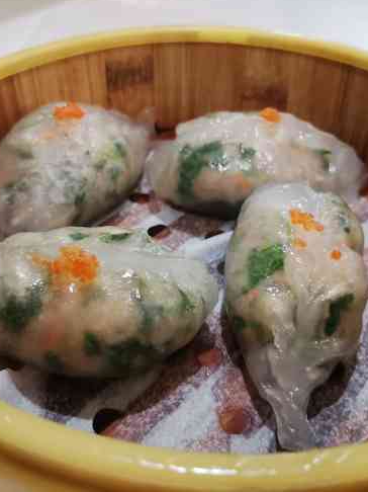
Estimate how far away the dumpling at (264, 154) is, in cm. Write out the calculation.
Endpoints: (145, 177), (352, 148)
Physical size ~ 6.5 cm
Size in the image = sqrt((352 - 145)**2 + (177 - 148)**2) = 209 px
Focal length ~ 530 px
Depth = focal length * physical size / size in the image = 530 * 6.5 / 209 = 16.5 cm
